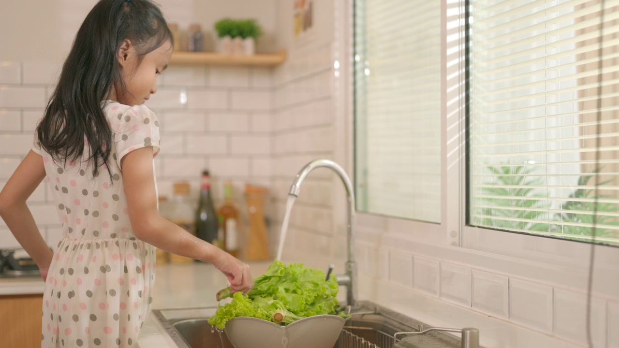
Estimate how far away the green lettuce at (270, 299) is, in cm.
113.6
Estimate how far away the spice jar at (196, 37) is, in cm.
220.3
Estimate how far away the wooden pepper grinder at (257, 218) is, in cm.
226.8
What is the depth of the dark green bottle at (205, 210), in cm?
221.5
